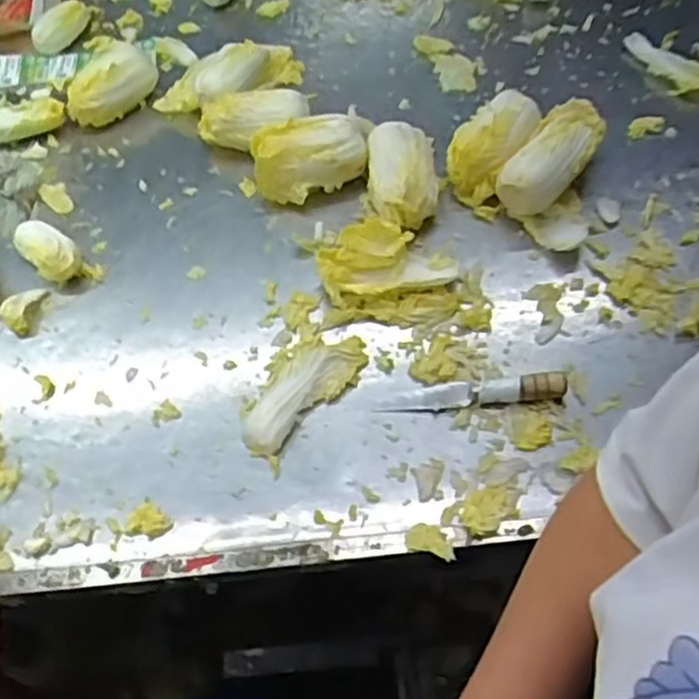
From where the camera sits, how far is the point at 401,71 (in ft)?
3.380

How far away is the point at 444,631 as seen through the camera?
1225 millimetres

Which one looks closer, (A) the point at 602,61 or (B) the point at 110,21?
(A) the point at 602,61

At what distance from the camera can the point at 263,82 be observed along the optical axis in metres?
1.046

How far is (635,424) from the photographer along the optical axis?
16.44 inches

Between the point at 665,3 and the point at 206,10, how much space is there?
695mm

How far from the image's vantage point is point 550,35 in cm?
106.3

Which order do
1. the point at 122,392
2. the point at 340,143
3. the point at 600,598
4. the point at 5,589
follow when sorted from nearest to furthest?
the point at 600,598, the point at 5,589, the point at 122,392, the point at 340,143

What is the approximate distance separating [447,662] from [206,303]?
951 mm

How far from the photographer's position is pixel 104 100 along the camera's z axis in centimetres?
100.2

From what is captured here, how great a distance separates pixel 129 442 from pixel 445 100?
0.613 m

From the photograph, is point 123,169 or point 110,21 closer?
point 123,169

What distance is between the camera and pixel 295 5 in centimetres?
115.5

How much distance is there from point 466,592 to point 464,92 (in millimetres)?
781

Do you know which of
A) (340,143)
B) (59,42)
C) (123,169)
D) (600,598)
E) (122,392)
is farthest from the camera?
(59,42)

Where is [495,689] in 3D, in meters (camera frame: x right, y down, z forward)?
(0.077, 0.179, 0.384)

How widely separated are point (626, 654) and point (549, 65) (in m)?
0.904

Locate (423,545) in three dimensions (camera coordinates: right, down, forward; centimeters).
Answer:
(6.7, 17.6, 65.5)

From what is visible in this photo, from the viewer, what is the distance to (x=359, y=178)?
920mm

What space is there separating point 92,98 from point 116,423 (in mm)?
486

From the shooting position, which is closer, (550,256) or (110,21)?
(550,256)

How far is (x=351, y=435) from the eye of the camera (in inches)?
29.57

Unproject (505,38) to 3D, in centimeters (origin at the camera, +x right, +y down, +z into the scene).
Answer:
(22.9, -45.6, 106.8)
